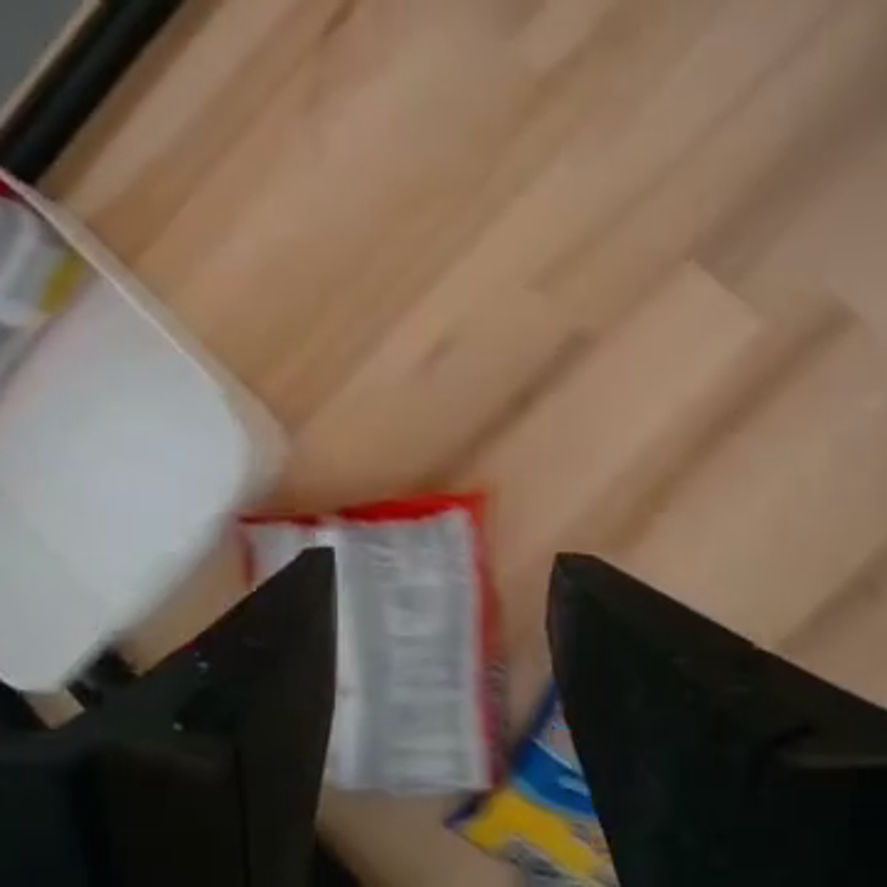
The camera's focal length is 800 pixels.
Operator: If this photo were printed on thin paper and viewed from the front, which side would the white bin at pixel (48, 516) be on, left or right?
[a] right [b] left
Robot: [b]
Operator: Would the white bin at pixel (48, 516) get closer to the centre if the camera's view shifted right?
[a] yes [b] no
Robot: [b]
